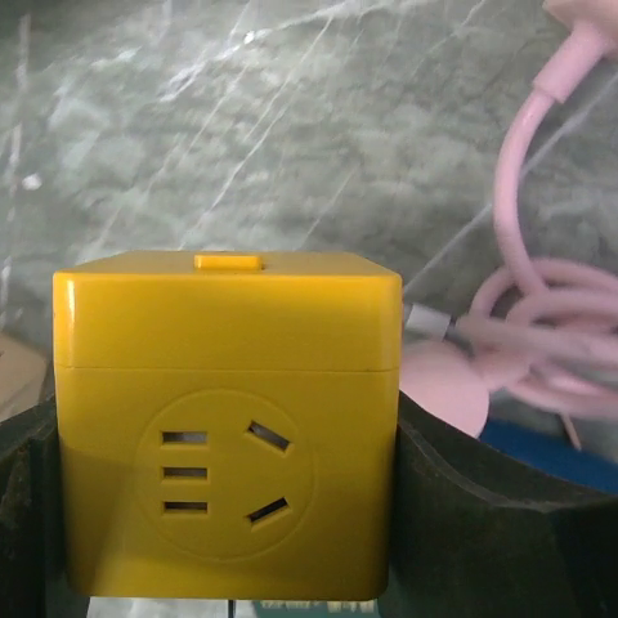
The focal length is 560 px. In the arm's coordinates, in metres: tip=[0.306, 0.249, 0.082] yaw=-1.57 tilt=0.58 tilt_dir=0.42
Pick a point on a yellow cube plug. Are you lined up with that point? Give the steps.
Yellow cube plug: pixel (225, 426)
Going straight down, the gripper lands at: (238, 376)
Gap right in the picture ~ 0.014 m, ignoring height (the point only appears left of the landing spot because of the viewpoint)
Gap up in the picture ~ 0.017 m, ignoring height (the point only appears below the landing spot because of the viewpoint)
Picture right, in the arm's axes = (cos(yaw), sin(yaw)) = (cos(-1.57), sin(-1.57)) = (0.001, -1.000)
Picture up, in the arm's axes = (-sin(yaw), cos(yaw)) = (1.000, 0.001)
Move = gap right * picture right + gap up * picture up = 0.014 * (0.001, -1.000) + 0.017 * (1.000, 0.001) = (0.017, -0.014) m
Goal = tip + move = (0.306, 0.249) + (0.017, -0.014) = (0.323, 0.235) m
Distance to move = sqrt(0.017**2 + (-0.014)**2) = 0.022 m
Lined up (within 0.02 m)? 0.022 >= 0.02, so no
